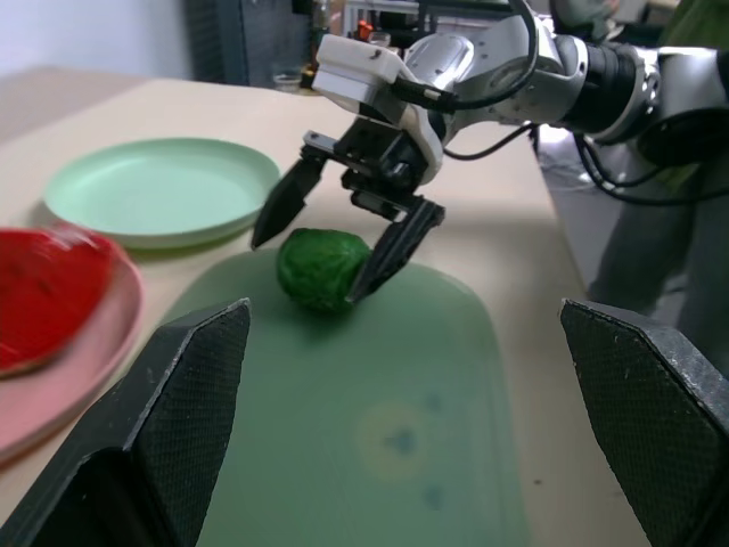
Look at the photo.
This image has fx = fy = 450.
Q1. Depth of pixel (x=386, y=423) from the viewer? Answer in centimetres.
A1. 23.5 centimetres

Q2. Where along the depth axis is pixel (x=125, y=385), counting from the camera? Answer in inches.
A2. 2.5 inches

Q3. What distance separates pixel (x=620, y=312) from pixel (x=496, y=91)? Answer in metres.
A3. 0.245 metres

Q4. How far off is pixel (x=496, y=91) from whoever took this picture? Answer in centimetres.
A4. 29.0 centimetres

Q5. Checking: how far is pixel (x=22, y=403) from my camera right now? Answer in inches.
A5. 9.1 inches

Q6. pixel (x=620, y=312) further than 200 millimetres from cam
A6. No

